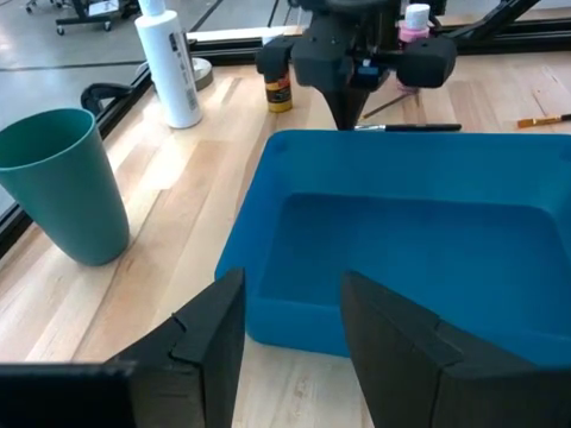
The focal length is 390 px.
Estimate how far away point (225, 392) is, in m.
0.079
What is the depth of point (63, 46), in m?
3.475
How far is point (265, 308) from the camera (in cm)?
23.7
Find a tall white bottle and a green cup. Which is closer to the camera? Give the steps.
Tall white bottle: at (161, 33), depth ≈ 43.3 cm
Green cup: at (60, 168), depth ≈ 27.9 cm
Compare the depths: 27.9 < 43.3
Closer to the camera: green cup
